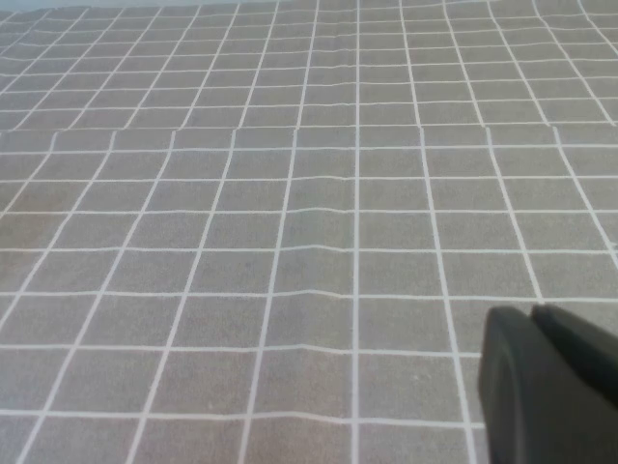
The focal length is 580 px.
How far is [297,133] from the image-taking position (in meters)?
0.474

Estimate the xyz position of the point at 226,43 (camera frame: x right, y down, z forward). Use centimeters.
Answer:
(-8.2, -21.6, 64.5)

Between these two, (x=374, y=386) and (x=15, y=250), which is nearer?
(x=374, y=386)

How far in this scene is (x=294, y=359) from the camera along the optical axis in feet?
0.951

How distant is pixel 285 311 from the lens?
31.6 centimetres

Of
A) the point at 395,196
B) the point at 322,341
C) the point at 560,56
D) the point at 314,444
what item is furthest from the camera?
the point at 560,56

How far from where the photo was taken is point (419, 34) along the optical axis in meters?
0.639

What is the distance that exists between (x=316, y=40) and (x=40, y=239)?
15.33 inches

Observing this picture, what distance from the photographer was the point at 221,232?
37.5cm

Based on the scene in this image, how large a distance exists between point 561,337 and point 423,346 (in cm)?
19.7

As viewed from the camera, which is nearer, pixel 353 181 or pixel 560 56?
pixel 353 181

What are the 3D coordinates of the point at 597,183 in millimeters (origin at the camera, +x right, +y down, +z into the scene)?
(202, -38, 399)

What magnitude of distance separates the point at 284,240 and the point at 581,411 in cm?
29.3

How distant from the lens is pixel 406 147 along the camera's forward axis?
0.449 meters

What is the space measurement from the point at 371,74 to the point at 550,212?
250 mm

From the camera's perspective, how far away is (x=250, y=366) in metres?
0.287

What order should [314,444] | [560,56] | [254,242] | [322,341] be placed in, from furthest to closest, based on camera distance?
[560,56] > [254,242] > [322,341] > [314,444]

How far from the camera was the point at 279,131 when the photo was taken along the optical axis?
479 millimetres

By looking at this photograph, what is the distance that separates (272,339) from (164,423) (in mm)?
67

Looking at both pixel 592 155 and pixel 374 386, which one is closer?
pixel 374 386

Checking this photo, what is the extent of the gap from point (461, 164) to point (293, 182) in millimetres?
124

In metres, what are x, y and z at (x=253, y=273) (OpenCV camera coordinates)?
(-0.028, 0.020, 0.343)

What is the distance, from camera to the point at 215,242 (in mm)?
367
